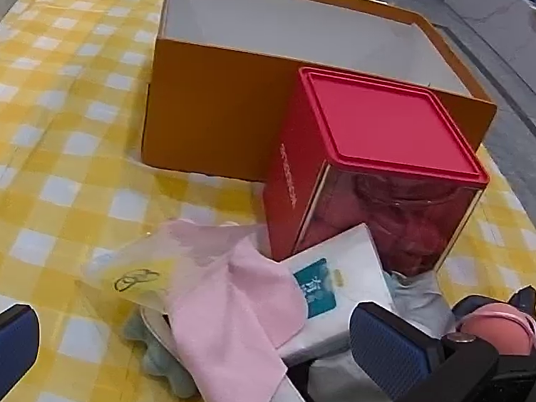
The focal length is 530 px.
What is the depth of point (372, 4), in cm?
56.1
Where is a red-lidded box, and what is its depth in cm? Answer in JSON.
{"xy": [375, 153], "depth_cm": 31.0}
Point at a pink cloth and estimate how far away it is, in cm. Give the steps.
Pixel: (244, 304)
Edge pixels: (199, 277), (279, 384)
Apparent size = sqrt((279 - 199)**2 + (384 - 277)**2) = 134 px
Real size ~ 7.6 cm
Distance = focal length * real size / apparent size = 530 * 7.6 / 134 = 30.1 cm
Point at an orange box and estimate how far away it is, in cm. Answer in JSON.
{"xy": [220, 24], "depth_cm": 58.0}
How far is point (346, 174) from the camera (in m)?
0.302
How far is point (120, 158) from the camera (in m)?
0.450
